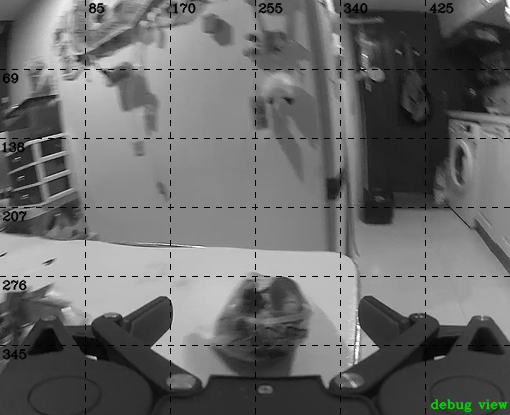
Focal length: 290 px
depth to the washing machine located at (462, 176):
75.6 in
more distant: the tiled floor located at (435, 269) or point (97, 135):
The tiled floor located at (435, 269)
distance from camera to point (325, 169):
33.4 in
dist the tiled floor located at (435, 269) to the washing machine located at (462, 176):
39.4 in
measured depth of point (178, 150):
38.5 in
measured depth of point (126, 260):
16.0 in
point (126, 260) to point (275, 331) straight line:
12.2 in
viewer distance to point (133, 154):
41.3 in
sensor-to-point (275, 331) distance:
7.0 in
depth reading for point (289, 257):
13.8 in
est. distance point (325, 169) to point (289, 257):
21.9 in
